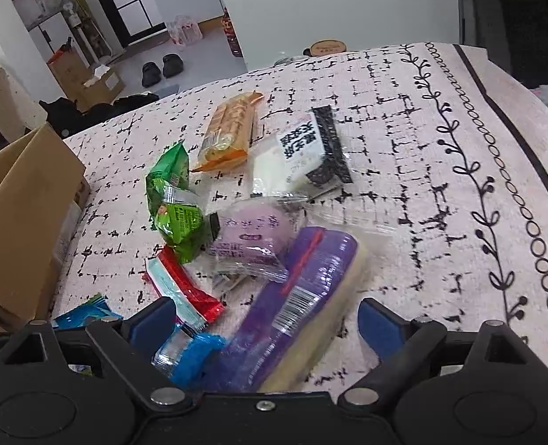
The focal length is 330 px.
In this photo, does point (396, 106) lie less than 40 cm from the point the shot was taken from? Yep
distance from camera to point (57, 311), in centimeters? ~22.3 cm
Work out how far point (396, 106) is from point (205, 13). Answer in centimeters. ~240.3 cm
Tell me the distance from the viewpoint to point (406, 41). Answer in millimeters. ~1102 mm
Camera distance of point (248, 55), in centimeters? ~122.6 cm
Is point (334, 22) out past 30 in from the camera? Yep
